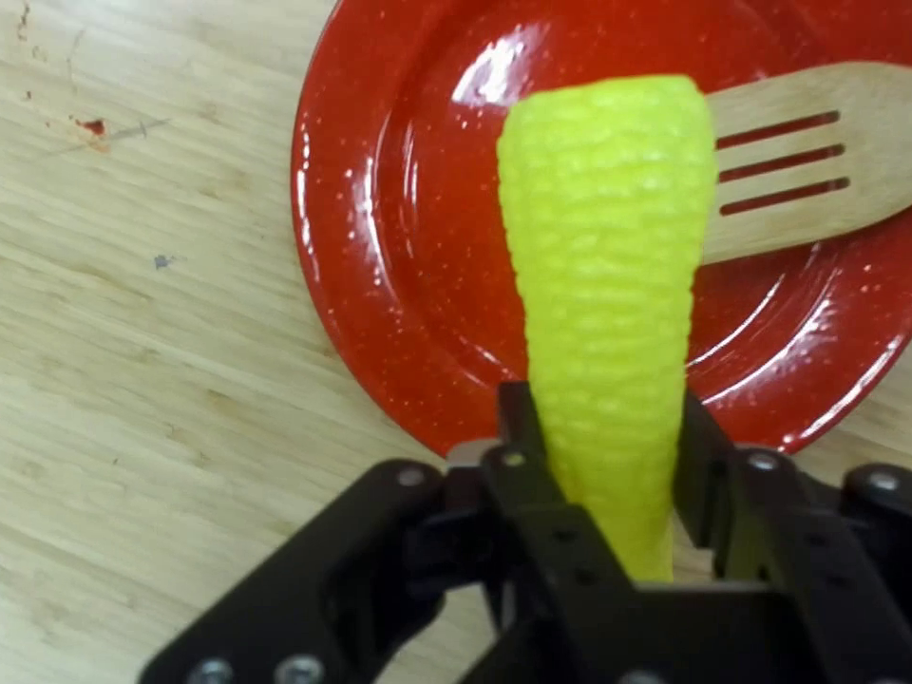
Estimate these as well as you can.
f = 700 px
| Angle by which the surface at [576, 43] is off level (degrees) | 1 |
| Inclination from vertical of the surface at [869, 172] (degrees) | 87 |
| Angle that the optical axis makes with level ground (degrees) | 76 |
